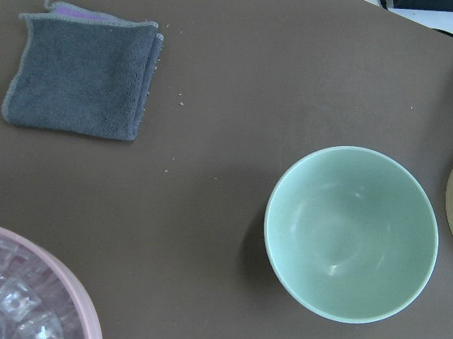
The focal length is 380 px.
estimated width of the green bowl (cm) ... 13.3
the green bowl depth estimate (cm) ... 33.6
